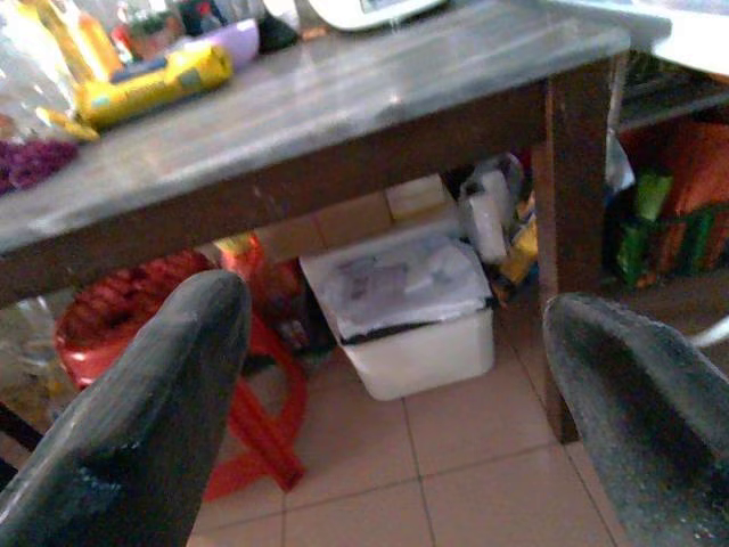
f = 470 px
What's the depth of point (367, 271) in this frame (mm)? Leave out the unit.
1008

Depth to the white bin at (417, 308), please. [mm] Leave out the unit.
896

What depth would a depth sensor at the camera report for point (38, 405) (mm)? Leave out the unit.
1106

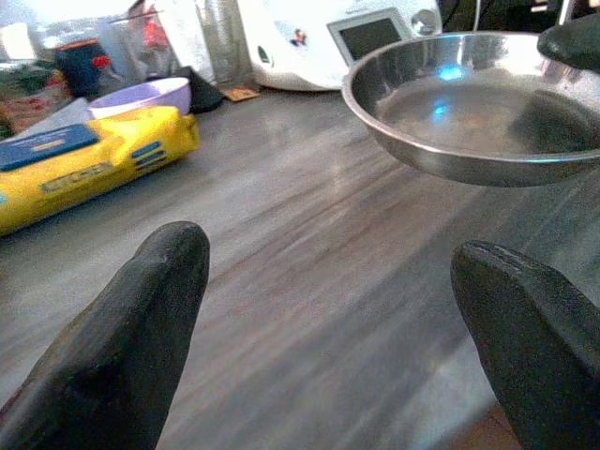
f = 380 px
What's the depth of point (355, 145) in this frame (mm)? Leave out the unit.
359

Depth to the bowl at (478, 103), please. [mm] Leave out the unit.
248

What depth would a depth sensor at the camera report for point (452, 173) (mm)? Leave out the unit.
180

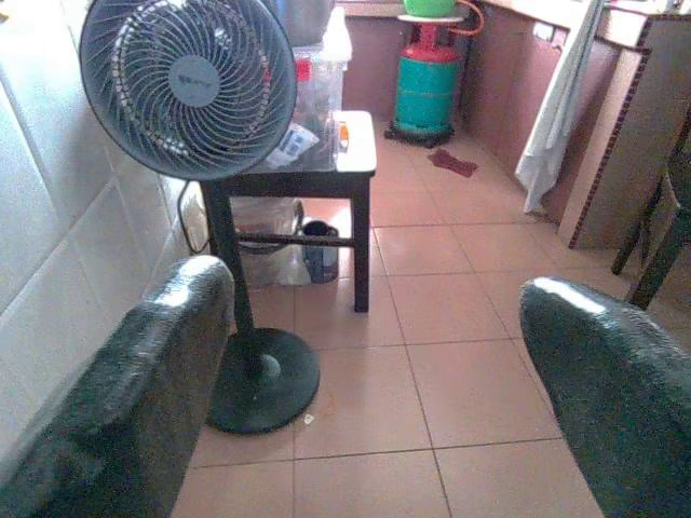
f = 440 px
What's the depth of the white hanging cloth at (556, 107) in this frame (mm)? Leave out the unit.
1336

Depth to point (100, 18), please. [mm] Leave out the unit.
488

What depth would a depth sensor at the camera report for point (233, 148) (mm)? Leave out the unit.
559

